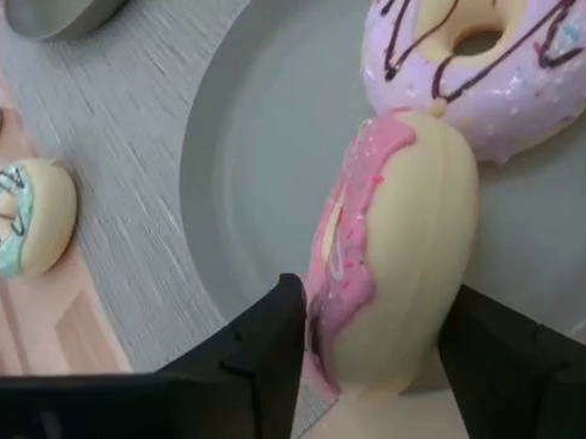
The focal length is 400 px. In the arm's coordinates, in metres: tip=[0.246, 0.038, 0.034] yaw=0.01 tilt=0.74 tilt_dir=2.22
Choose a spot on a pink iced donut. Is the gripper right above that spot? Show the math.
Pink iced donut: at (397, 264)
Spot straight below the gripper: (369, 289)
Error right in the picture ≈ 0.017 m
Error up in the picture ≈ 0.004 m
Picture right, in the arm's axes = (cos(yaw), sin(yaw)) = (cos(0.01), sin(0.01)) = (1.000, 0.010)
Picture up, in the arm's axes = (-sin(yaw), cos(yaw)) = (-0.010, 1.000)
Move = error right × picture right + error up × picture up = 0.017 × (1.000, 0.010) + 0.004 × (-0.010, 1.000) = (0.017, 0.004) m
Goal = tip + move = (0.246, 0.038) + (0.017, 0.004) = (0.263, 0.042) m
Length of the move = √(0.017² + 0.004²) = 0.017 m
Lined up (within 0.02 m)? 0.017 < 0.02, so yes
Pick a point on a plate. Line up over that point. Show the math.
Plate: at (244, 159)
Spot straight below the gripper: (369, 289)
Error right in the picture ≈ -0.085 m
Error up in the picture ≈ 0.068 m
Picture right, in the arm's axes = (cos(yaw), sin(yaw)) = (cos(0.01), sin(0.01)) = (1.000, 0.010)
Picture up, in the arm's axes = (-sin(yaw), cos(yaw)) = (-0.010, 1.000)
Move = error right × picture right + error up × picture up = -0.085 × (1.000, 0.010) + 0.068 × (-0.010, 1.000) = (-0.086, 0.067) m
Goal = tip + move = (0.246, 0.038) + (-0.086, 0.067) = (0.160, 0.105) m
Length of the move = √((-0.086)² + 0.067²) = 0.109 m
Lined up to begin with (within 0.02 m)? 0.109 ≥ 0.02, so no
